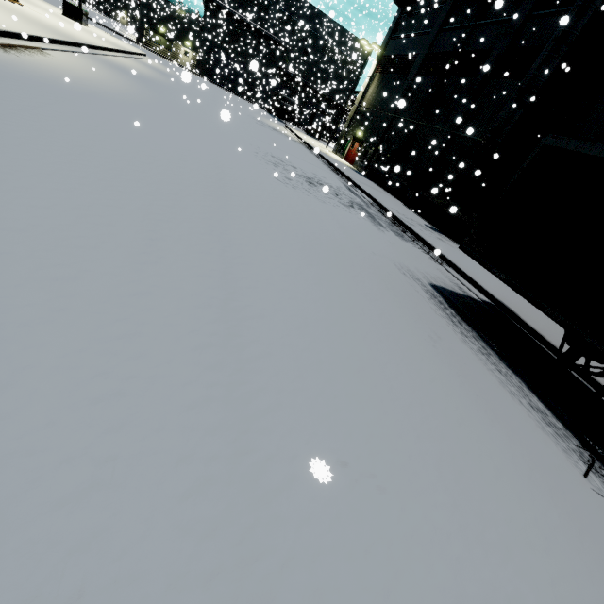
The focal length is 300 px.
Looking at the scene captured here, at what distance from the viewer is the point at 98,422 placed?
2.01 m

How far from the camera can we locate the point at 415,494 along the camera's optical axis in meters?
2.64

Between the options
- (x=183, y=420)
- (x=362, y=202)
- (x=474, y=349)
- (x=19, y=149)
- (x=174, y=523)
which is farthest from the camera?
(x=362, y=202)

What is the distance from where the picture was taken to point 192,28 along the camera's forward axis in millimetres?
43406

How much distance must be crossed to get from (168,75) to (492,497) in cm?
3216

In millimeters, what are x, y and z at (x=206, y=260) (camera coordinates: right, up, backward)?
(-1344, 589, -4238)

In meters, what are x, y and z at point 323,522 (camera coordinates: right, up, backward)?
(0.15, -1.55, -2.12)

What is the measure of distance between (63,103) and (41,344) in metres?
7.91

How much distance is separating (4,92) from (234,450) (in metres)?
8.46

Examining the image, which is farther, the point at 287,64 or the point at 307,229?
the point at 287,64

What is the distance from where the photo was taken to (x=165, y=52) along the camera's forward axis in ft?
145

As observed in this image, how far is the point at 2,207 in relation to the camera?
3.29 meters

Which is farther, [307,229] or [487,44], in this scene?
[487,44]

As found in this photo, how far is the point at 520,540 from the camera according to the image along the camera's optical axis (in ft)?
8.94

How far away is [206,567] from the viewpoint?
167 centimetres

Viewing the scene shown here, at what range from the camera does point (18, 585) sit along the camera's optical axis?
1.34 m

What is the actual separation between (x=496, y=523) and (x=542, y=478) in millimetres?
1350

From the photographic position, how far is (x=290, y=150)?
771 inches

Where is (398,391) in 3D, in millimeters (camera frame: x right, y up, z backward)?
(1196, -1102, -3732)

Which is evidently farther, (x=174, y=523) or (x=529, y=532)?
(x=529, y=532)

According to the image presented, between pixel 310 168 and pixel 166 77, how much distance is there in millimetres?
15168

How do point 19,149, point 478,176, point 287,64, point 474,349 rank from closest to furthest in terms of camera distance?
point 19,149
point 474,349
point 478,176
point 287,64

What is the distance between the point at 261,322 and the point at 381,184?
23.8 metres
